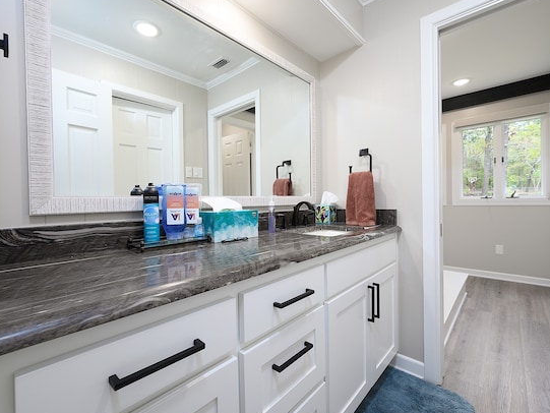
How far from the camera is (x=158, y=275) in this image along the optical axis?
64 centimetres

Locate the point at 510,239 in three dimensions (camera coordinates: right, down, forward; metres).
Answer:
(2.89, 0.41, 3.28)

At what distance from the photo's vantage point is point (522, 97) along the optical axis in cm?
314

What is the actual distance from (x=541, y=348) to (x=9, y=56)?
10.4 feet

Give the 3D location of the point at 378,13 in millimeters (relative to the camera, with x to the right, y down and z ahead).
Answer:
(674, -1254, 1724)

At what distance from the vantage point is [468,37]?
2.16 metres

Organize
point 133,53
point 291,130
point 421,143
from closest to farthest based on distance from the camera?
point 133,53
point 421,143
point 291,130

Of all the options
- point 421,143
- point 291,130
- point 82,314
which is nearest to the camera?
point 82,314

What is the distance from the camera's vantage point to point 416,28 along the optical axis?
5.16 ft

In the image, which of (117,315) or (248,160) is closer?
(117,315)

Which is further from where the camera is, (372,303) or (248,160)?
(248,160)

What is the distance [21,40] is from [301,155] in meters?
1.47

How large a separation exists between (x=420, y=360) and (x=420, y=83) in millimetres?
1628

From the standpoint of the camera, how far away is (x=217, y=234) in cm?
113

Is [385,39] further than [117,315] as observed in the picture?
Yes

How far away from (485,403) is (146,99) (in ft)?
7.23

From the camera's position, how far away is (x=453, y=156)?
3654 mm

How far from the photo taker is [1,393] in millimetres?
373

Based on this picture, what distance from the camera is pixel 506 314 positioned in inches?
93.6

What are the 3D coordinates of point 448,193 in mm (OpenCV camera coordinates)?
(2412, -176, 3699)

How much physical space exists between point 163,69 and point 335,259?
1120 millimetres

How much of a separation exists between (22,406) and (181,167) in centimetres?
97

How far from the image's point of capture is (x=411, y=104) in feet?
5.23
